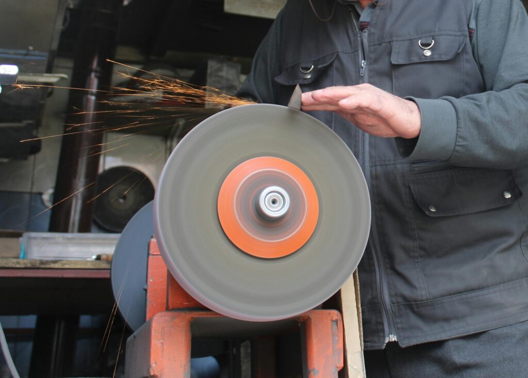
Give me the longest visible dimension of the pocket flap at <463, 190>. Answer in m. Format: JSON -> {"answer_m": 0.17}
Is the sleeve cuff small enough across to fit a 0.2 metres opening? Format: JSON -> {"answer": true}
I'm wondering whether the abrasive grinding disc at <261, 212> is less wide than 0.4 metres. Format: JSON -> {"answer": true}
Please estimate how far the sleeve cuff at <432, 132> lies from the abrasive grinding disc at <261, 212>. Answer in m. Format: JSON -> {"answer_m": 0.27}
